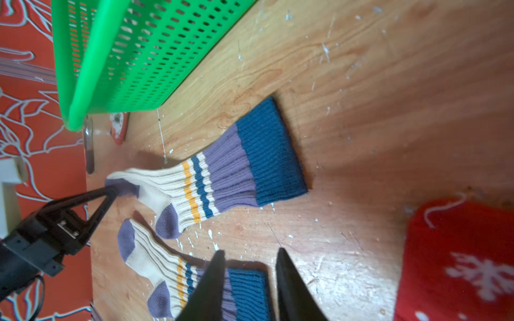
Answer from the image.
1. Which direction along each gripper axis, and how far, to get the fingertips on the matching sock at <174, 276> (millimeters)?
104 to the left, 153 down, 85 forward
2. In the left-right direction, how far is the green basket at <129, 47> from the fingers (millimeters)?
95 to the left
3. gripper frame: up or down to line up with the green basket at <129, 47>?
up
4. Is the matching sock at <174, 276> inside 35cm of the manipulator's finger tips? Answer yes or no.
Yes
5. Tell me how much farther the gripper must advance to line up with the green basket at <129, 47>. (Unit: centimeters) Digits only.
9.5
